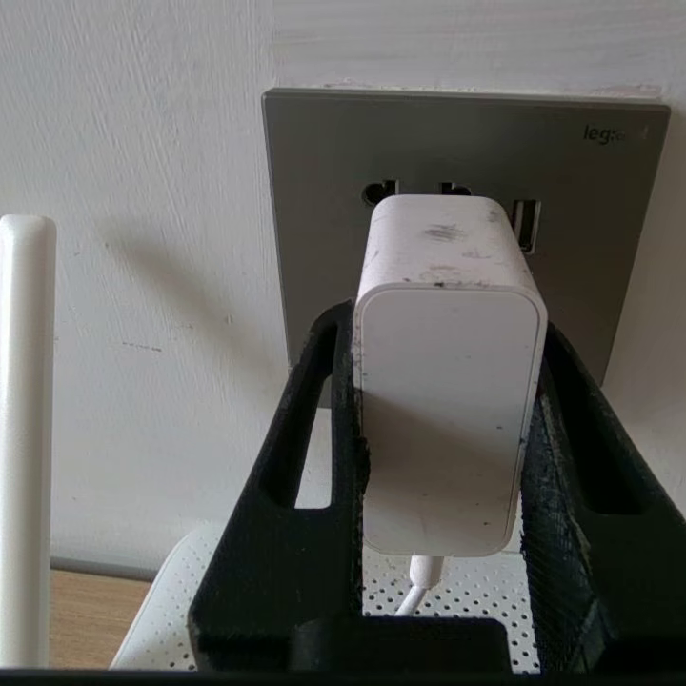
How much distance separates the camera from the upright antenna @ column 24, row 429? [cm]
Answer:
15.5
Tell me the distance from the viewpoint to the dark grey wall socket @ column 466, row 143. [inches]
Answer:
5.0
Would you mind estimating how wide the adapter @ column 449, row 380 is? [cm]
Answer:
2.9
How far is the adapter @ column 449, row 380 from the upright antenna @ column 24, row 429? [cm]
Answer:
11.6
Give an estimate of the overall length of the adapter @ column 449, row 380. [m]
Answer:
0.071
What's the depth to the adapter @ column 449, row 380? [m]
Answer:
0.100
